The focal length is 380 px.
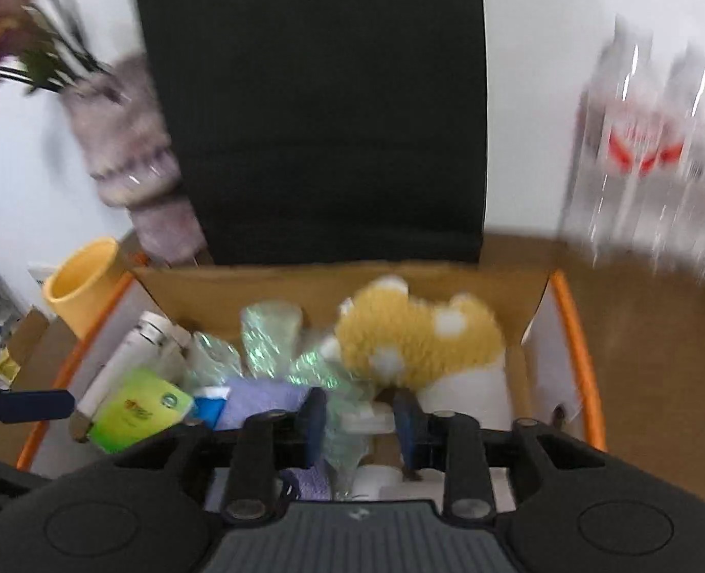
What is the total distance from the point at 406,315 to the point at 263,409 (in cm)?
9.6

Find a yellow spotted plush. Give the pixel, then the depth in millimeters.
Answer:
(412, 337), 206 millimeters

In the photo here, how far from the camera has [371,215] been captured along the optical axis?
10.89 inches

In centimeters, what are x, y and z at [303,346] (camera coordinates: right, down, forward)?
(-3.2, 3.8, 24.1)

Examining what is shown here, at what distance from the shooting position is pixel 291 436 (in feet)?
0.302

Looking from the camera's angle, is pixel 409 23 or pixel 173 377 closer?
pixel 409 23

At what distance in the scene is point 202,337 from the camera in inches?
9.71

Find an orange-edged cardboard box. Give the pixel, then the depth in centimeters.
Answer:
(573, 342), 17.5 centimeters

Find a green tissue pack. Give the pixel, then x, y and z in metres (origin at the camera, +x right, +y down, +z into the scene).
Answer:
(138, 409), at (-0.137, 0.076, 0.206)

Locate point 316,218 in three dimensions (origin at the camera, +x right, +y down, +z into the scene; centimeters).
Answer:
(-2.9, -5.4, 29.6)

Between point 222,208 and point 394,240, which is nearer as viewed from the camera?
point 394,240

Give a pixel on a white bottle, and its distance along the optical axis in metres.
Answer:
[123,357], 0.236 metres

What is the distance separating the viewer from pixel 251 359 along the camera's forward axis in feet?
0.779

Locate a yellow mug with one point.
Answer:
[82, 286]

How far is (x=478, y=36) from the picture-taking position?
16.2 cm

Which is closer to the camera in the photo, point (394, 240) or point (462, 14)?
point (462, 14)

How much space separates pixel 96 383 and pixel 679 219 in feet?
1.703

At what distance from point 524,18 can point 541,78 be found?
0.055m

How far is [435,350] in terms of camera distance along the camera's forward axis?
0.664 ft

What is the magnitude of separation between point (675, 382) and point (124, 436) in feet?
1.275

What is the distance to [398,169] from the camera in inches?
9.53

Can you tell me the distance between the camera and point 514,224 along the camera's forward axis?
1.211 feet

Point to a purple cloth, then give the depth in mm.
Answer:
[264, 398], 206 mm
